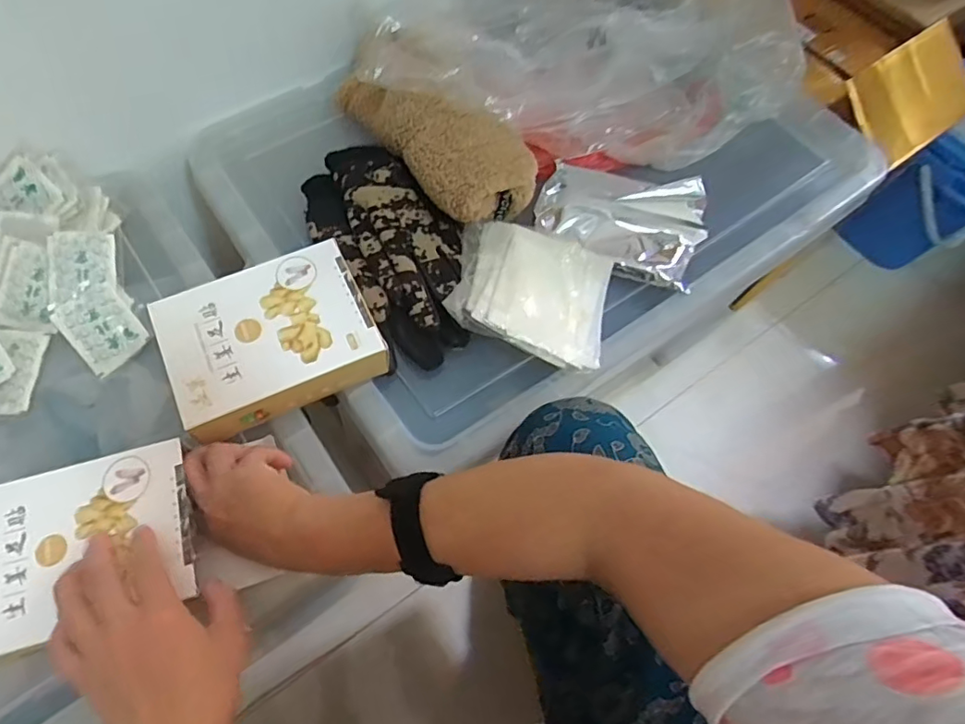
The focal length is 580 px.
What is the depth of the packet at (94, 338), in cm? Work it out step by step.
Endpoints: (52, 304), (106, 375)
True span ≈ 8.5 cm
Span in pixels = √((106 − 52)² + (375 − 304)²) = 89 px
Depth = focal length × true span ÷ span in pixels = 580 × 8.5 ÷ 89 = 55.4 cm
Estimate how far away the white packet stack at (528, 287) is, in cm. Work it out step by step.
Endpoints: (443, 300), (600, 351)
True span ≈ 15.5 cm
Span in pixels = √((600 − 443)² + (351 − 300)²) = 165 px
Depth = focal length × true span ÷ span in pixels = 580 × 15.5 ÷ 165 = 54.5 cm
